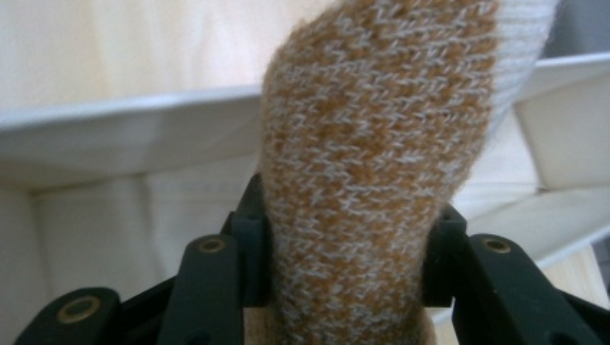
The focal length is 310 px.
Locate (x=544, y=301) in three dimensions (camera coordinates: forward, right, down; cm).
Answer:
(5.2, 4.0, 2.2)

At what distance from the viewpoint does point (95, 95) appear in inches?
7.32

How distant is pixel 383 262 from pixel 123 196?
0.170 metres

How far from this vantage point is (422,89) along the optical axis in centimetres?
5.8

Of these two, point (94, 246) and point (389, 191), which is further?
point (94, 246)

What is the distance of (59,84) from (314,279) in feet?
0.647

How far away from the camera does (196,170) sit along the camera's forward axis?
200 millimetres

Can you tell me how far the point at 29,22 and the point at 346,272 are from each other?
22.9cm

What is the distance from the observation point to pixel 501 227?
0.256 metres

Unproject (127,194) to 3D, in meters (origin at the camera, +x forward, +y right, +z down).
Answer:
(0.184, -0.105, 0.013)

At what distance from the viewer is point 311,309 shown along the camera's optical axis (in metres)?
0.071

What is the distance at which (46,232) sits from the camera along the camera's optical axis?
16.8cm

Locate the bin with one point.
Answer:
(131,130)

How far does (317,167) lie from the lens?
6.4cm

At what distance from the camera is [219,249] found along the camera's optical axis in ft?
0.218

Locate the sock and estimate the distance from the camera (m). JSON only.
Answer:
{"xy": [374, 178], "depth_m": 0.062}

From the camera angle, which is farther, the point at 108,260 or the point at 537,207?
the point at 537,207

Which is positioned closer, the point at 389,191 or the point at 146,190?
the point at 389,191

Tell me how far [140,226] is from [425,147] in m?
0.177
